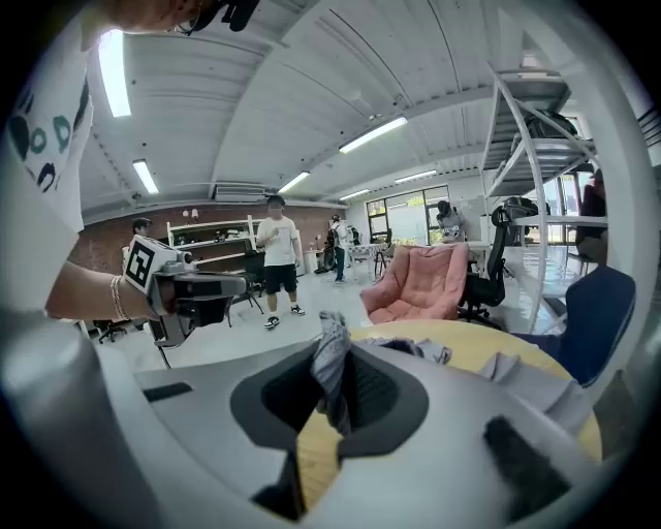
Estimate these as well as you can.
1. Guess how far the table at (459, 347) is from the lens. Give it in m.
about 0.29 metres
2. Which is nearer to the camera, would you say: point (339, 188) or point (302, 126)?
point (302, 126)
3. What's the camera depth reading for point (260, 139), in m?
about 2.12 metres
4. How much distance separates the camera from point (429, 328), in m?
about 0.39 metres
